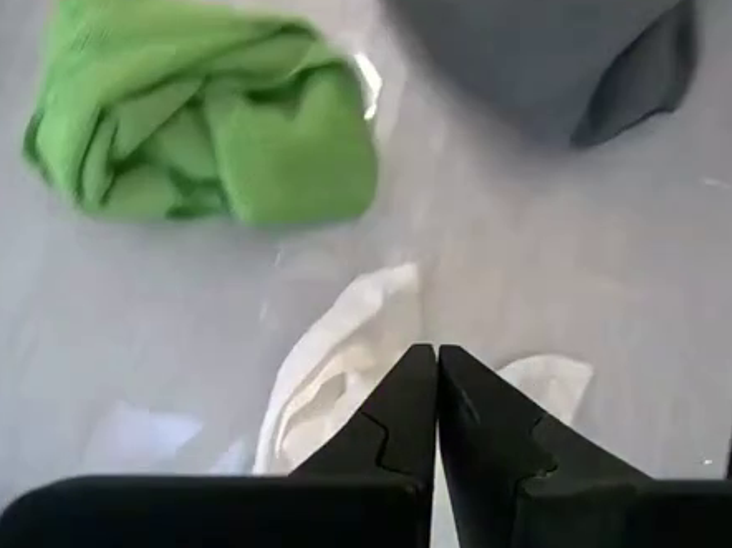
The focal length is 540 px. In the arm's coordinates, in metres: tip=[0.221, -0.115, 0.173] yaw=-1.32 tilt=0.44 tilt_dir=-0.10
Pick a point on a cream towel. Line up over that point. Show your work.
Cream towel: at (330, 365)
Spot straight below the gripper: (356, 336)
Offset right in the picture ≈ -0.014 m
Offset up in the picture ≈ -0.015 m
Picture right, in the arm's axes = (cos(yaw), sin(yaw)) = (cos(-1.32), sin(-1.32)) = (0.248, -0.969)
Picture up, in the arm's axes = (-sin(yaw), cos(yaw)) = (0.969, 0.248)
Move = offset right × picture right + offset up × picture up = -0.014 × (0.248, -0.969) + (-0.015) × (0.969, 0.248) = (-0.018, 0.010) m
Goal = tip + move = (0.221, -0.115) + (-0.018, 0.010) = (0.203, -0.105) m
Distance to move = √((-0.018)² + 0.010²) = 0.021 m
Lined up already (within 0.02 m)? 0.021 ≥ 0.02, so no
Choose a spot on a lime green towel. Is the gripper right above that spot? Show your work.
Lime green towel: at (197, 124)
Spot straight below the gripper: (356, 336)
Offset right in the picture ≈ -0.076 m
Offset up in the picture ≈ 0.098 m
Picture right, in the arm's axes = (cos(yaw), sin(yaw)) = (cos(-1.32), sin(-1.32)) = (0.248, -0.969)
Picture up, in the arm's axes = (-sin(yaw), cos(yaw)) = (0.969, 0.248)
Move = offset right × picture right + offset up × picture up = -0.076 × (0.248, -0.969) + 0.098 × (0.969, 0.248) = (0.076, 0.098) m
Goal = tip + move = (0.221, -0.115) + (0.076, 0.098) = (0.297, -0.017) m
Distance to move = √(0.076² + 0.098²) = 0.124 m
Lined up (within 0.02 m)? 0.124 ≥ 0.02, so no
